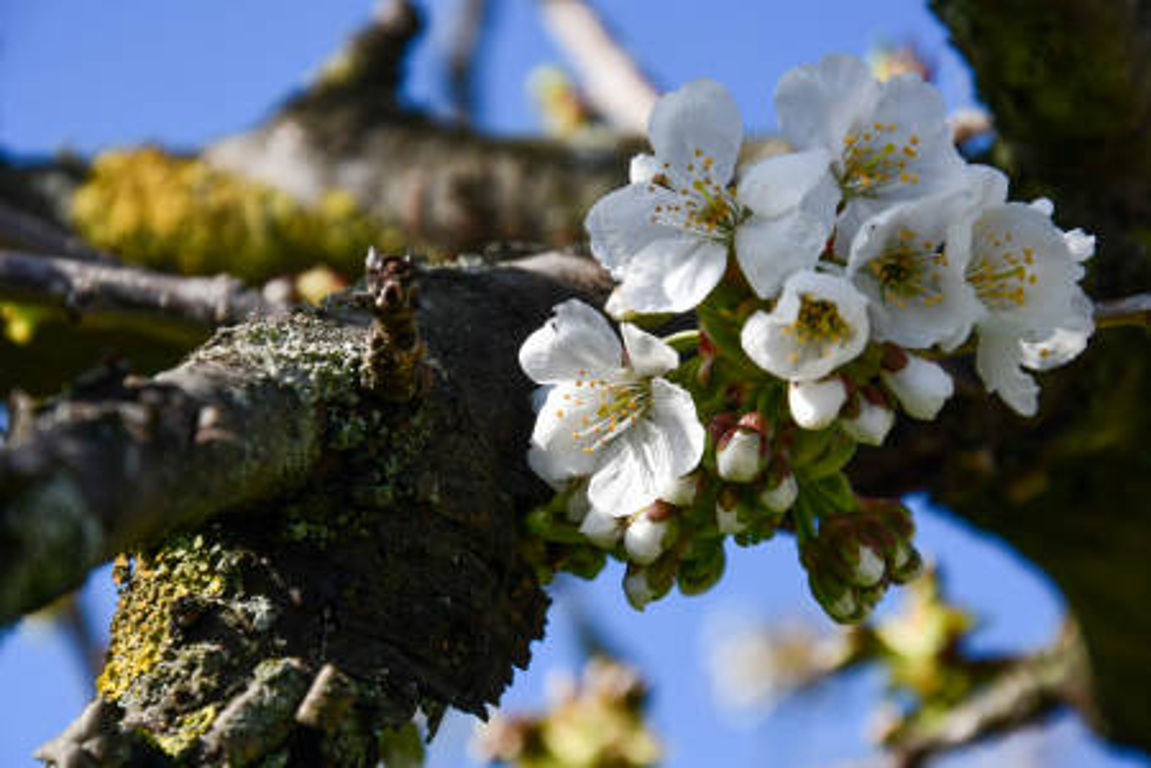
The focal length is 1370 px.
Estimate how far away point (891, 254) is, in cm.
17.2
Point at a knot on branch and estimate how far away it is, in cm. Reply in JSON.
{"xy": [392, 328], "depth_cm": 15.9}
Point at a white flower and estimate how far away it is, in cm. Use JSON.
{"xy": [707, 208], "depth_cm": 17.8}
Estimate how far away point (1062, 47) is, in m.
0.26
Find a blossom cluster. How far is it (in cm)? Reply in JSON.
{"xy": [789, 331], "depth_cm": 16.3}
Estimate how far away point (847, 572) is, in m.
0.18
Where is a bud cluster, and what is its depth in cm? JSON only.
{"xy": [860, 559], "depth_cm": 17.9}
